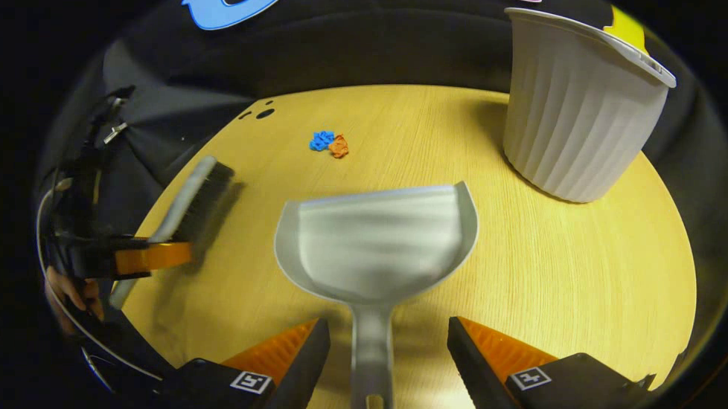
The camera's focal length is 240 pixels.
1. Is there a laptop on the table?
No, there is no laptop on the table.
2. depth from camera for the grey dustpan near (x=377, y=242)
23.2 cm
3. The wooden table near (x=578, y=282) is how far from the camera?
15.6 cm
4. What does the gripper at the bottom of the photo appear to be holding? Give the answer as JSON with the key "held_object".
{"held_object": "grey dustpan"}
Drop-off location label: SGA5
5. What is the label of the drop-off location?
The drop-off location is labelled SGA5.
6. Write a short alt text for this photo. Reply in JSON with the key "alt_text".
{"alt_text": "Wrist-camera view of a round wooden table with cleaning tools, a pale bin and small crumpled scraps."}
